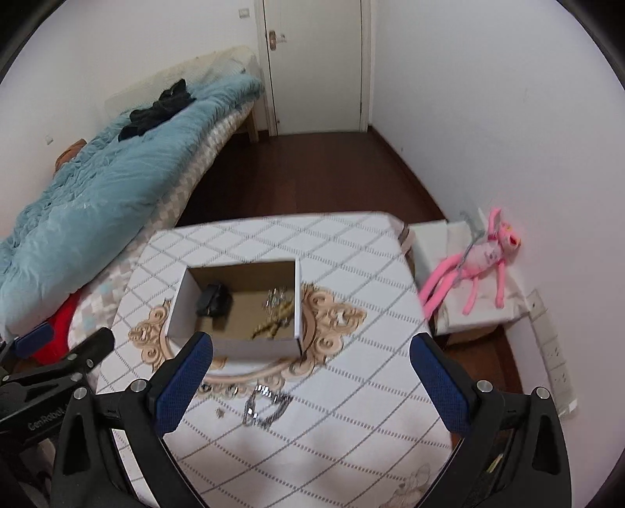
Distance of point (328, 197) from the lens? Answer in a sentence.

It's about 1.32 meters away.

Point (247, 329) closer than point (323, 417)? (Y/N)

N

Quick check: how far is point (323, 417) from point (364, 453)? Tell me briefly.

Just about 0.07 meters.

